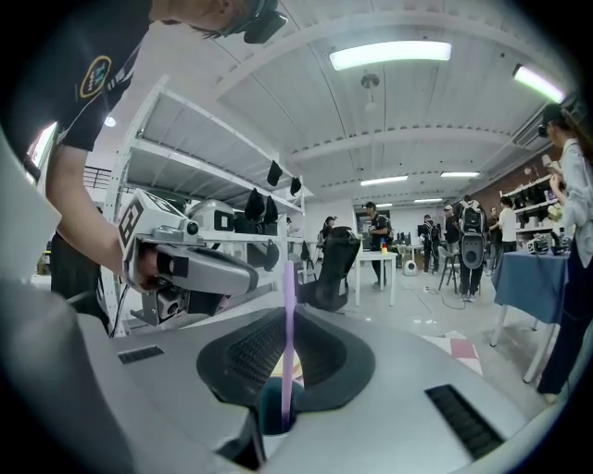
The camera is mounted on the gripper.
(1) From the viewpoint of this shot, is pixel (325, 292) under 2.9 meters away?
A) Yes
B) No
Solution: A) Yes
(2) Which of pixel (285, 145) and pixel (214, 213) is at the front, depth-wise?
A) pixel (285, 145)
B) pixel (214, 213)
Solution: B) pixel (214, 213)
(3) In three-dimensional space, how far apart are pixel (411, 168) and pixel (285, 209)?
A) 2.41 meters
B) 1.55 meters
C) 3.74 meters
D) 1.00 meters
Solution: C) 3.74 meters
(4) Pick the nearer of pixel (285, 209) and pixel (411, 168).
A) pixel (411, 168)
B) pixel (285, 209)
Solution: B) pixel (285, 209)
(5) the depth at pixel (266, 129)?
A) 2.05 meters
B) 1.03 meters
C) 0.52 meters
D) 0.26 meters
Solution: A) 2.05 meters
